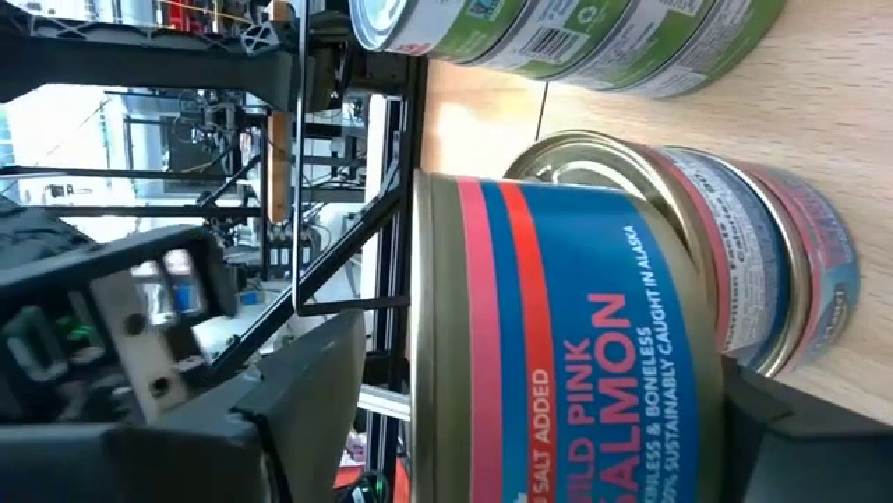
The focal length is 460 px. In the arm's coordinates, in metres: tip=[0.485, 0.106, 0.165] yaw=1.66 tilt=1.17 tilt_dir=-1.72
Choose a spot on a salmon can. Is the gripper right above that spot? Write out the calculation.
Salmon can: pixel (565, 350)
Spot straight below the gripper: (792, 289)
Gap right in the image: about 0.041 m, ignoring height (the point only appears left of the landing spot because of the viewpoint)
Gap up in the image: about 0.010 m, ignoring height (the point only appears below the landing spot because of the viewpoint)
Image right, in the arm's axes = (cos(yaw), sin(yaw)) = (cos(1.66), sin(1.66)) = (-0.089, 0.996)
Image up, in the arm's axes = (-sin(yaw), cos(yaw)) = (-0.996, -0.089)
Move = gap right * image right + gap up * image up = 0.041 * (-0.089, 0.996) + 0.010 * (-0.996, -0.089) = (-0.014, 0.040) m
Goal = tip + move = (0.485, 0.106) + (-0.014, 0.040) = (0.471, 0.146) m
Distance to move = sqrt((-0.014)^2 + 0.040^2) = 0.042 m
Lined up (within 0.02 m)? 0.042 >= 0.02, so no
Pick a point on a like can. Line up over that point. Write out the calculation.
Like can: pixel (761, 259)
Spot straight below the gripper: (792, 289)
Gap right in the image: about 0.021 m, ignoring height (the point only appears left of the landing spot because of the viewpoint)
Gap up in the image: about 0.016 m
Image right, in the arm's axes = (cos(yaw), sin(yaw)) = (cos(1.66), sin(1.66)) = (-0.089, 0.996)
Image up, in the arm's axes = (-sin(yaw), cos(yaw)) = (-0.996, -0.089)
Move = gap right * image right + gap up * image up = 0.021 * (-0.089, 0.996) + 0.016 * (-0.996, -0.089) = (-0.018, 0.019) m
Goal = tip + move = (0.485, 0.106) + (-0.018, 0.019) = (0.467, 0.125) m
Distance to move = sqrt((-0.018)^2 + 0.019^2) = 0.026 m
Already lined up (within 0.02 m)? 0.026 >= 0.02, so no
